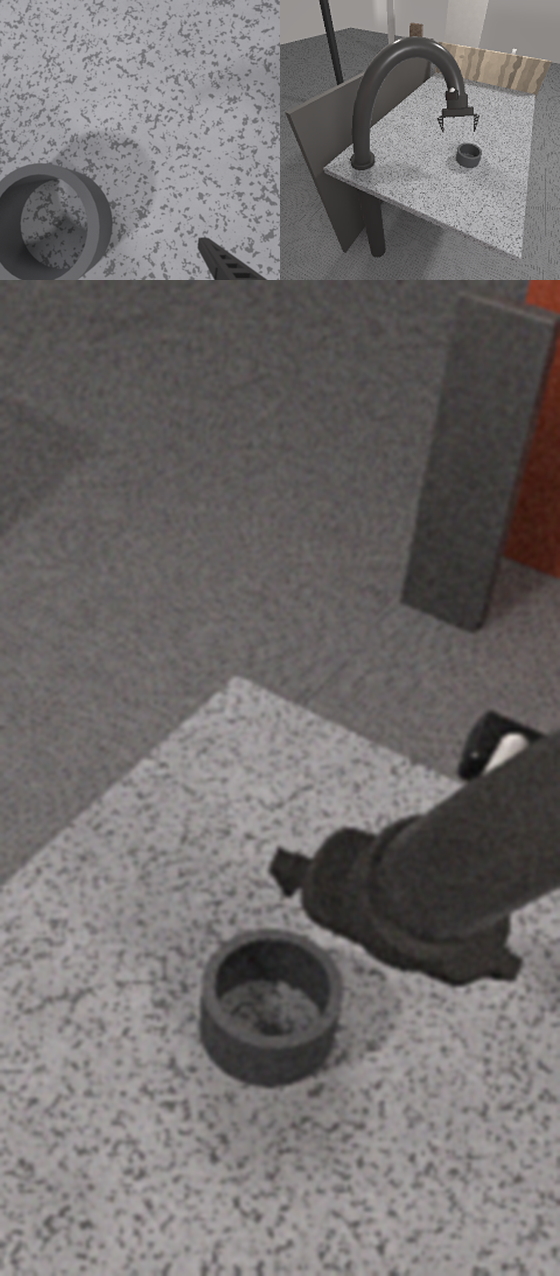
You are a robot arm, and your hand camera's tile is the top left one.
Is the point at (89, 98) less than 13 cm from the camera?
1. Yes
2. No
2
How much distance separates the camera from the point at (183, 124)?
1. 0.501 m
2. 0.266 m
2
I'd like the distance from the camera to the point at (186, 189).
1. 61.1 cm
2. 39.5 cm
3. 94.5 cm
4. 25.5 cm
4
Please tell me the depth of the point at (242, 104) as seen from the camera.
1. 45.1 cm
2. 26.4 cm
2
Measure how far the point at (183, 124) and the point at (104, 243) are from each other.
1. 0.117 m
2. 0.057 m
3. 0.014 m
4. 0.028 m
1
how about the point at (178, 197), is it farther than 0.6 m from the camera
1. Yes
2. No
2
